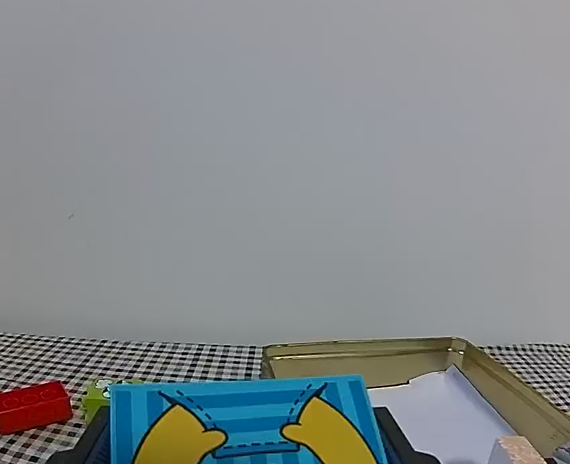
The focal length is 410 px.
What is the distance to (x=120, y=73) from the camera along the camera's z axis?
17.65 inches

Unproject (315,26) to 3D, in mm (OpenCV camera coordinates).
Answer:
(41, -249, 460)

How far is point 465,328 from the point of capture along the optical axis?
21.05 inches

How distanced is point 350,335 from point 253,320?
0.423 ft

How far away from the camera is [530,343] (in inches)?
21.64

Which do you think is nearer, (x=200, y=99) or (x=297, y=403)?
(x=297, y=403)

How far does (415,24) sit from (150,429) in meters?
0.537

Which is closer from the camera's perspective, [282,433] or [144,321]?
[282,433]

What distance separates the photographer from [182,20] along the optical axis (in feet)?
1.462

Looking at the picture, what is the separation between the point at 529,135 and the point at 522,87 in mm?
67

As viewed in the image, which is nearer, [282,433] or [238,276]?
[282,433]

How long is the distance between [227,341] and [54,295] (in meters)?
0.242

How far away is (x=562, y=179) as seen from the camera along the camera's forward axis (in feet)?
1.684

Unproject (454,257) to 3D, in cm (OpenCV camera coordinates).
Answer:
(22.3, 2.6, 51.6)

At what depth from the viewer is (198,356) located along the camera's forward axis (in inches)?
19.39

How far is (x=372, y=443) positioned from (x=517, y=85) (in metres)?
0.567

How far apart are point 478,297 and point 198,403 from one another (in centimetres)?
52.9

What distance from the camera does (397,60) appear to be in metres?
0.474

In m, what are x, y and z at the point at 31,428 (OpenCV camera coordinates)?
(-0.247, 0.186, 0.318)

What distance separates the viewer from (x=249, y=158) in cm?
47.6

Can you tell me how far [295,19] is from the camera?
1.500ft
